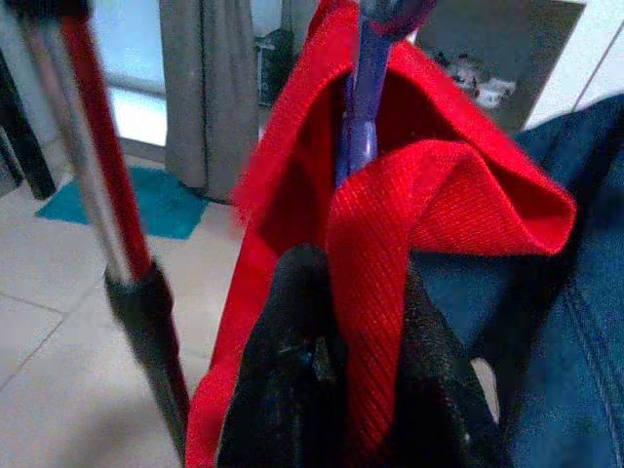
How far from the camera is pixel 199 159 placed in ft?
3.701

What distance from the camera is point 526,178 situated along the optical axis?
8.7 centimetres

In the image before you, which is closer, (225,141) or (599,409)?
(599,409)

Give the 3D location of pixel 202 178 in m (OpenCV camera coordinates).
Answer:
(-0.324, -0.151, 1.167)

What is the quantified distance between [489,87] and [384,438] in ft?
2.852

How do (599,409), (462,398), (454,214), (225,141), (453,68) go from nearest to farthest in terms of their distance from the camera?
(462,398)
(454,214)
(599,409)
(453,68)
(225,141)

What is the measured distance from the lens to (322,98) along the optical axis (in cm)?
9.4

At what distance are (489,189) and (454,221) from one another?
10 mm

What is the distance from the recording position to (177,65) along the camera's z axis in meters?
0.982

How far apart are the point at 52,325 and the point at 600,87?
1214 millimetres

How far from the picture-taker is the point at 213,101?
1024 millimetres

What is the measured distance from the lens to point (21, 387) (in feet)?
2.730

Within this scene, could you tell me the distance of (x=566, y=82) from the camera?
2.114 ft

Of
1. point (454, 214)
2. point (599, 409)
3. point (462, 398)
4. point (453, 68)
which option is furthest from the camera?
point (453, 68)

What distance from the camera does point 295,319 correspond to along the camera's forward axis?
0.061m

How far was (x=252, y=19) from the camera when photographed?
94.6 centimetres

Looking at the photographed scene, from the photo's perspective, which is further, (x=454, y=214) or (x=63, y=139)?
(x=63, y=139)

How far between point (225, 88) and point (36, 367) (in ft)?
2.546

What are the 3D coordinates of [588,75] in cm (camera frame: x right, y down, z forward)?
(44.3, -24.8, 63.1)

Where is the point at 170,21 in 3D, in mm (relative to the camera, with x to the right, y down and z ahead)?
(-339, -497, 939)

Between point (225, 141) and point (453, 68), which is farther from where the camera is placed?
point (225, 141)
